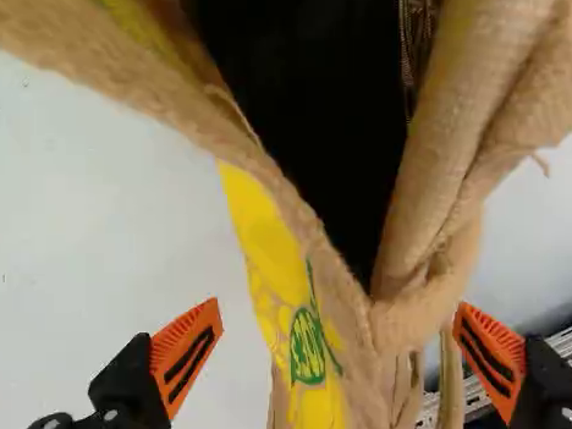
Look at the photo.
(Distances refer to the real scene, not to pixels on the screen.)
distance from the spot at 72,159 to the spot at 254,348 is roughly 32.7 cm
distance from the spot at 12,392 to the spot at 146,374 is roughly 65.9 cm
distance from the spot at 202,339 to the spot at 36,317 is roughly 45.2 cm
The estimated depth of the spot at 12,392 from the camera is 53.4 cm.
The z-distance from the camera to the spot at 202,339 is 12.8 cm.
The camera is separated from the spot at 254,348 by 44.4 cm.
